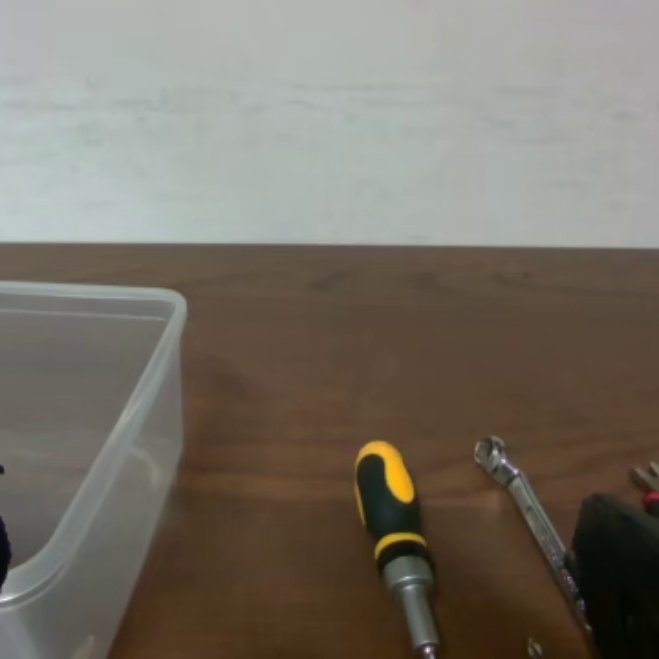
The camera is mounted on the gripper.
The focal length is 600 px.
[request] Is the TCP nearer the metal wrench at 491,456 or the screwdriver at 385,487?
[reply] screwdriver
